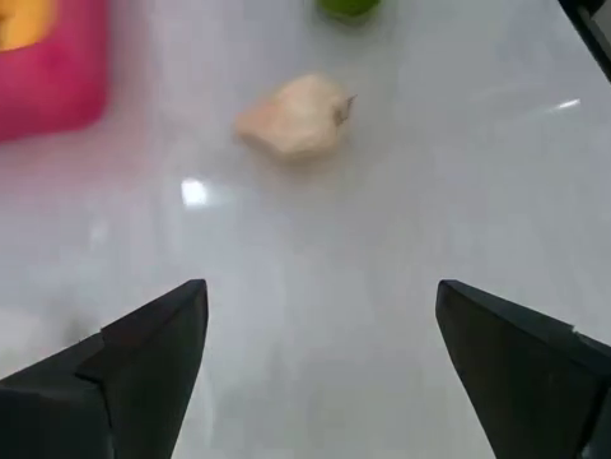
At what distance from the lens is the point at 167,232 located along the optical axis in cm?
21.2

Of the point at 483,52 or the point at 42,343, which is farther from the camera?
the point at 483,52

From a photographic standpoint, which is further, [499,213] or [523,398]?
[499,213]

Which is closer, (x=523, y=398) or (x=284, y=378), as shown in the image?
(x=523, y=398)

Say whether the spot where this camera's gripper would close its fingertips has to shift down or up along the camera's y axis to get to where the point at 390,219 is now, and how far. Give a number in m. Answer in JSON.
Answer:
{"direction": "up", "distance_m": 0.025}

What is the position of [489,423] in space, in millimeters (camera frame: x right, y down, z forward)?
(39, 41, 88)

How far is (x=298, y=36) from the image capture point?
10.07 inches

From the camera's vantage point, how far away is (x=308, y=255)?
20.5 centimetres

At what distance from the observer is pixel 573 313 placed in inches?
7.48

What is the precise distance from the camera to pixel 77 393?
5.3 cm

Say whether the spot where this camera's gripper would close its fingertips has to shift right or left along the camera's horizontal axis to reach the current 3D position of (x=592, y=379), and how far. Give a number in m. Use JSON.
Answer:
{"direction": "right", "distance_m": 0.037}

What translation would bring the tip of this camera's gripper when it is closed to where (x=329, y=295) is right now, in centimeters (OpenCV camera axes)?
(0.6, 1.1, 8.7)

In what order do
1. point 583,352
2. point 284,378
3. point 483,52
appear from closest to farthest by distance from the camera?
point 583,352 < point 284,378 < point 483,52

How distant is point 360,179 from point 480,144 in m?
0.07

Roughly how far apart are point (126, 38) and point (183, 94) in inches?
2.51

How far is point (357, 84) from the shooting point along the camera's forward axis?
240mm

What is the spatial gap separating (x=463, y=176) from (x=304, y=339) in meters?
0.12

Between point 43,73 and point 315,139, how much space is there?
0.13m

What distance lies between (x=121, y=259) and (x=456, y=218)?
17.1cm

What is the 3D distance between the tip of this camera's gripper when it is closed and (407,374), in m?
0.09

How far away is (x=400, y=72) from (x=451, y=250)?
11.0 centimetres

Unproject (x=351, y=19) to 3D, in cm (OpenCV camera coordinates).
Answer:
(2.9, -13.0, 25.7)

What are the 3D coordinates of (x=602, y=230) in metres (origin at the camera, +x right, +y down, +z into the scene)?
(0.143, 0.000, 0.203)

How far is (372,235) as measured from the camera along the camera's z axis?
20.7cm

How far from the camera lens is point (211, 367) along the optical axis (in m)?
0.19

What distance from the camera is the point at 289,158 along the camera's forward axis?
0.23 metres

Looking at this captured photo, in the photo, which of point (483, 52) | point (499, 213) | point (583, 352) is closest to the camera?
point (583, 352)
